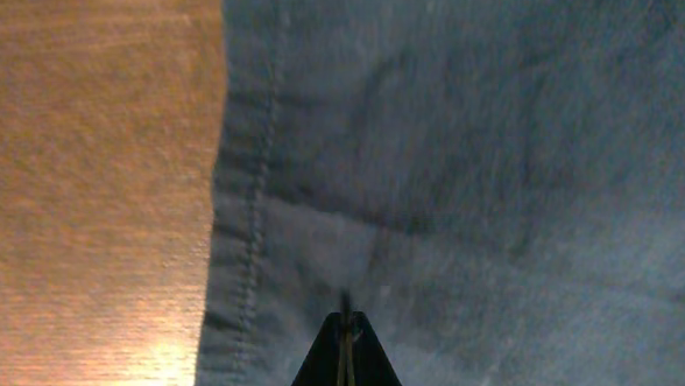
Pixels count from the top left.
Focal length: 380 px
Input: What is the depth value of the surface at (157, 288)?
Output: 0.117m
Input: How far away from the viewer does the surface at (440, 133) sit?
Output: 0.104m
Input: How far is the surface at (466, 338) from me, looking through this camera?
Output: 0.108m
Input: For the log: distance between the surface at (466, 338) and the surface at (369, 254)?
Output: 0.038m
Input: how far the surface at (440, 133) from the surface at (157, 288)
Output: 0.096m
